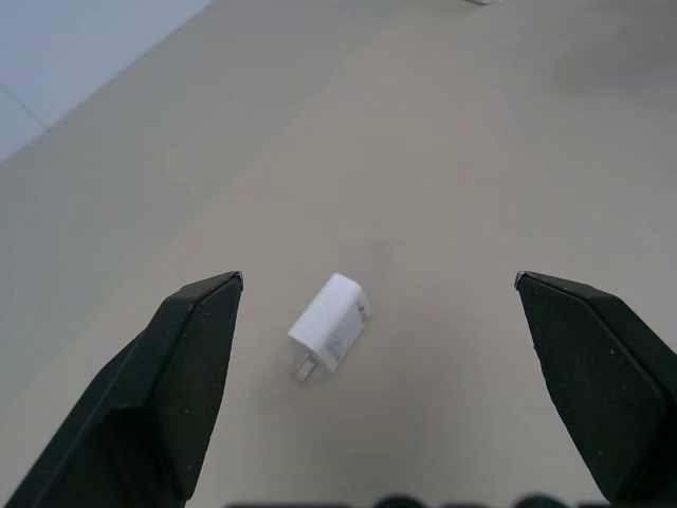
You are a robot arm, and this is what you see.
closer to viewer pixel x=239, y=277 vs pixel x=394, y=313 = pixel x=239, y=277
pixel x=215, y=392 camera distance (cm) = 8.2
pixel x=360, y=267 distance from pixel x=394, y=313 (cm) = 4.0
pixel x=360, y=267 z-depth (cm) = 25.4
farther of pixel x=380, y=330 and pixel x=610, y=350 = pixel x=380, y=330
